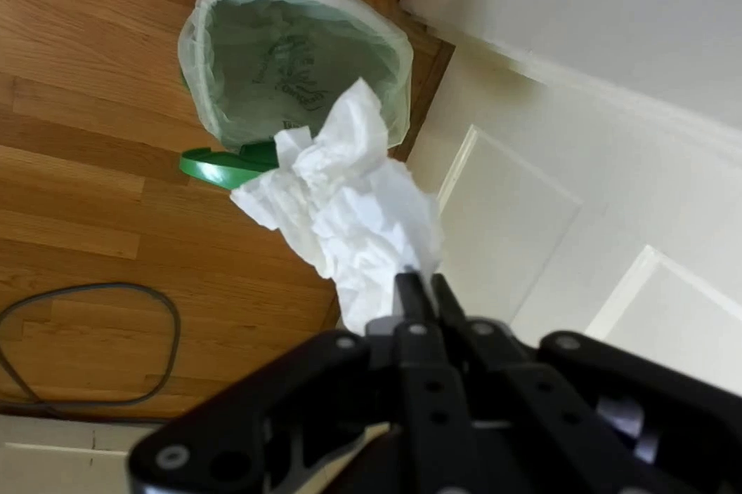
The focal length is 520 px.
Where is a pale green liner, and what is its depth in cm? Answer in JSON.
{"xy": [197, 66], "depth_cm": 59.6}
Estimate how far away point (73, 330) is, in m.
1.02
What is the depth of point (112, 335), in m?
1.05
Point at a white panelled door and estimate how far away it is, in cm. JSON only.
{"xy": [516, 203], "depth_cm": 68.8}
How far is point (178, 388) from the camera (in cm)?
117.2
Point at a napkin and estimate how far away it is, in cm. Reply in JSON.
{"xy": [354, 203], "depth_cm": 17.6}
